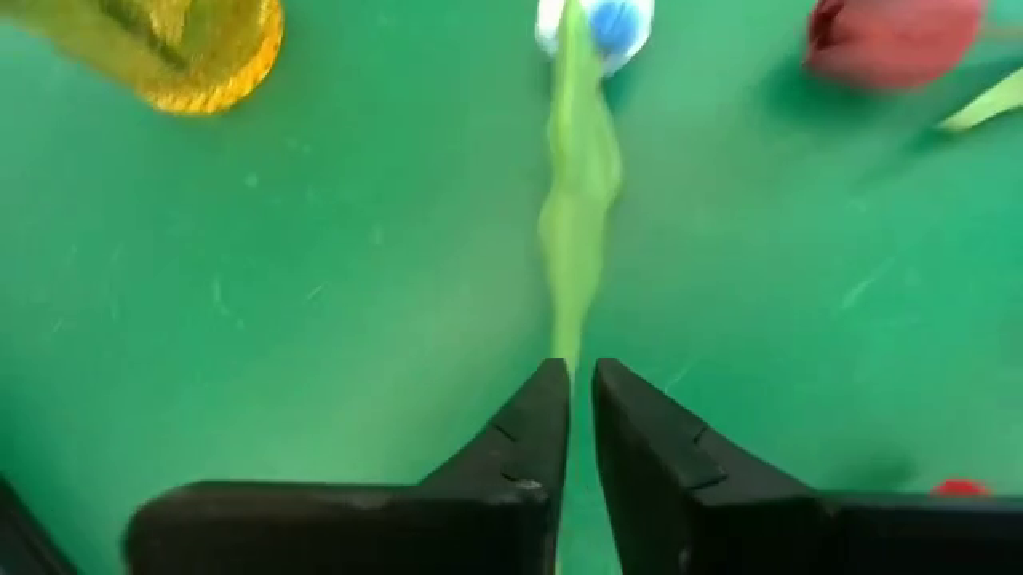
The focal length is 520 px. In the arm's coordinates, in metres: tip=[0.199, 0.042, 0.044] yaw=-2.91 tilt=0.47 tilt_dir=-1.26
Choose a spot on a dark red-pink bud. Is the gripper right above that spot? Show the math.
Dark red-pink bud: at (886, 45)
Spot straight below the gripper: (556, 374)
Gap right in the picture ~ 0.086 m
Gap up in the picture ~ 0.088 m
Picture right, in the arm's axes = (cos(yaw), sin(yaw)) = (cos(-2.91), sin(-2.91)) = (-0.973, -0.230)
Picture up, in the arm's axes = (-sin(yaw), cos(yaw)) = (0.230, -0.973)
Move = gap right * picture right + gap up * picture up = 0.086 * (-0.973, -0.230) + 0.088 * (0.230, -0.973) = (-0.063, -0.105) m
Goal = tip + move = (0.199, 0.042) + (-0.063, -0.105) = (0.136, -0.063) m
Length of the move = sqrt((-0.063)**2 + (-0.105)**2) = 0.122 m
Lined up (within 0.02 m)? 0.122 >= 0.02, so no
